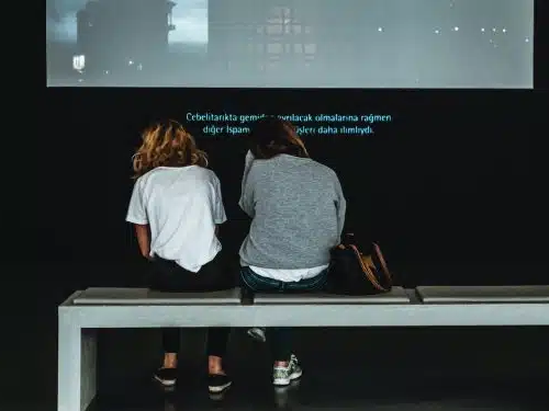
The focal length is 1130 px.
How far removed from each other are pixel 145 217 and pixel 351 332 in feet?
6.16

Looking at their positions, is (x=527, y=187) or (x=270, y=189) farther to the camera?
(x=527, y=187)

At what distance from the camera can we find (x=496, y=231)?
9.90 m

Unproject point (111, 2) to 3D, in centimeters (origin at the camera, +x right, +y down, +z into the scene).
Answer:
(-136, -170, 943)

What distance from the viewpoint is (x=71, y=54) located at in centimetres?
946

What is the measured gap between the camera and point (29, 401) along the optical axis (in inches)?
188

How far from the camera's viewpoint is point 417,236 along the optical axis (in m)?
9.92

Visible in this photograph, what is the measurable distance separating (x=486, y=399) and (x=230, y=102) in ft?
17.6

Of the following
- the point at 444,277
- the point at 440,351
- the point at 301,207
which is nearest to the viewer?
the point at 301,207

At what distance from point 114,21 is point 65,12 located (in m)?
0.42

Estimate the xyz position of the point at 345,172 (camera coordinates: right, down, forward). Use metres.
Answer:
(0.62, -0.29, 9.82)

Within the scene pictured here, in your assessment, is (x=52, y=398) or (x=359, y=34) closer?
(x=52, y=398)

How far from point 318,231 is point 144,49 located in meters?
5.11

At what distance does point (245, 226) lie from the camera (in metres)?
9.87

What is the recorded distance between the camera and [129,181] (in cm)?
977

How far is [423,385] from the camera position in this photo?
4975 millimetres

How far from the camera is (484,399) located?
15.4ft

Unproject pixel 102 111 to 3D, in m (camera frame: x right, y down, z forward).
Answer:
(-1.48, -0.81, 9.70)

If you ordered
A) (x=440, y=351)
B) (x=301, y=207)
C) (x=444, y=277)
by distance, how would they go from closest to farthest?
(x=301, y=207) → (x=440, y=351) → (x=444, y=277)

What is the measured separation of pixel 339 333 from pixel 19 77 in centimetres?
462

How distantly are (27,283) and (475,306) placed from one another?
16.3 feet

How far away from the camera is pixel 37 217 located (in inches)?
388

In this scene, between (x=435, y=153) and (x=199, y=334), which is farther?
(x=435, y=153)
